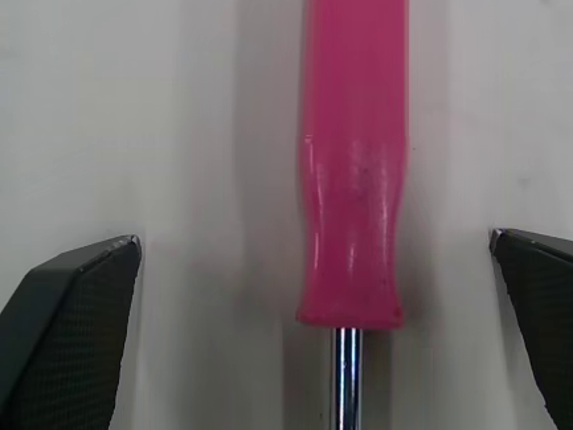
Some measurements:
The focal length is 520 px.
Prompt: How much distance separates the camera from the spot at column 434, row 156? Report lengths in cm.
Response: 11.0 cm.

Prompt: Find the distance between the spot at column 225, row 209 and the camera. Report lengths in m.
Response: 0.109 m.

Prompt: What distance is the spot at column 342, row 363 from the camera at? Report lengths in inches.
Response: 3.8 in.

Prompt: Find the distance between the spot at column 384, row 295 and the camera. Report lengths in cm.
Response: 9.0 cm.

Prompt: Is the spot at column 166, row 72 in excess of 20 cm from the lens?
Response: No.

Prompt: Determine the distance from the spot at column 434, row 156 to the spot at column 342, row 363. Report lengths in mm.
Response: 46 mm.

